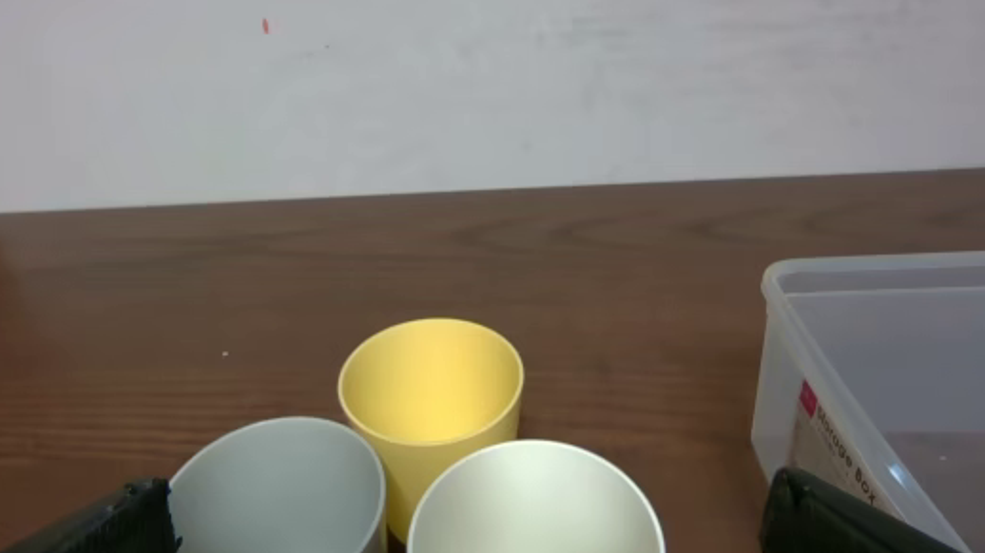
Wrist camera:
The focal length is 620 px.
<question>What lateral offset do the fingertips have to make up to be aligned with the container at (909, 400)? Use a full sentence.</question>
<answer>To be in line with the container at (909, 400), the fingertips should slide 23.0cm to the right.</answer>
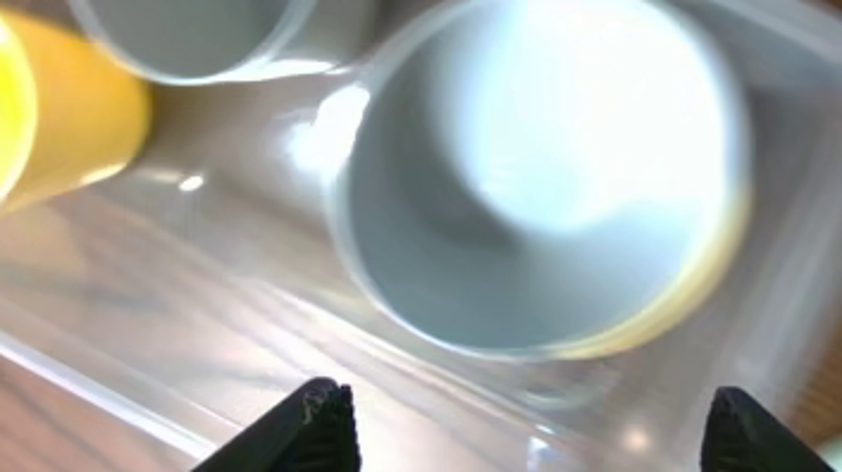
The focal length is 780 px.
<question>What lateral offset do the fingertips have to make up to be aligned with the container at (158, 287)? Use a full sentence.</question>
<answer>To be in line with the container at (158, 287), the fingertips should slide 15.3cm to the left.</answer>
